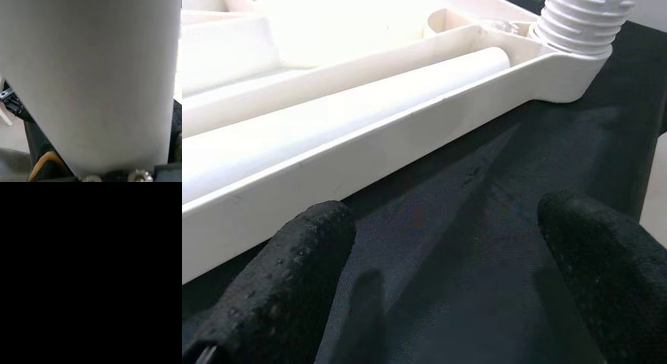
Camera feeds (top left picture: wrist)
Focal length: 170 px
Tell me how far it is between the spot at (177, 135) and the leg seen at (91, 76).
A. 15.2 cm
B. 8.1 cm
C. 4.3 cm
C. 4.3 cm
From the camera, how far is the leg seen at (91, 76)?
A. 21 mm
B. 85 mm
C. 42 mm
C. 42 mm
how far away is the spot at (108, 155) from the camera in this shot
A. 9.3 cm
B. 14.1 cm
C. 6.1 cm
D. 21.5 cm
C. 6.1 cm
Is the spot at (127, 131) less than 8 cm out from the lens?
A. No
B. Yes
B. Yes
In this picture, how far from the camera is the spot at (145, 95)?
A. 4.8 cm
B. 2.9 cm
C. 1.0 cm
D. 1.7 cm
A. 4.8 cm
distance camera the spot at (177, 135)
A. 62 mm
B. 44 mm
A. 62 mm
